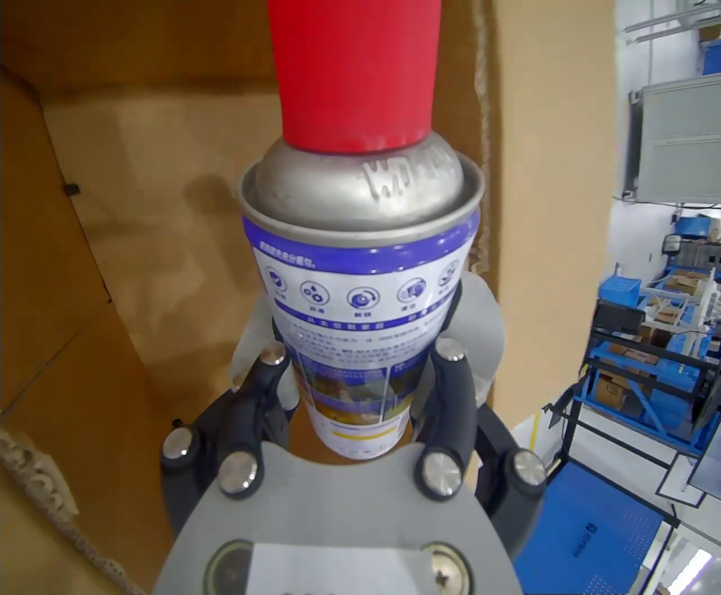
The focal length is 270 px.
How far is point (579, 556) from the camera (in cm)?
199.6
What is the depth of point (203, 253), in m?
0.222
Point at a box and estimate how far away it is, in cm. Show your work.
Pixel: (609, 393)
Endpoints: (596, 386), (625, 397)
Size in the image = sqrt((625 - 596)**2 + (397 - 386)**2) = 31 px
Real size ~ 26.1 cm
Depth = focal length * real size / size in the image = 270 * 26.1 / 31 = 227.3 cm
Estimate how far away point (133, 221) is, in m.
0.194
